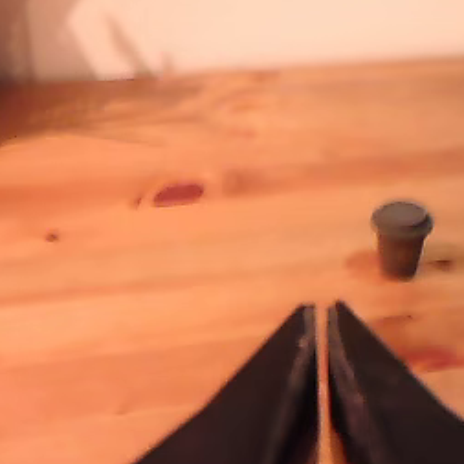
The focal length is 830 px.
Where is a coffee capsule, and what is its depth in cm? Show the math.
Pixel: (400, 239)
Opposite edges: (397, 199), (413, 275)
Span in pixels = sqrt((413 - 397)^2 + (275 - 199)^2) = 78 px
Real span ≈ 4.6 cm
Distance = focal length * real span / span in pixels = 830 * 4.6 / 78 = 48.9 cm
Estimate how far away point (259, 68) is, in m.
0.781
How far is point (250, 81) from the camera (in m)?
0.749
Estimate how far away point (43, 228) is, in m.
0.543
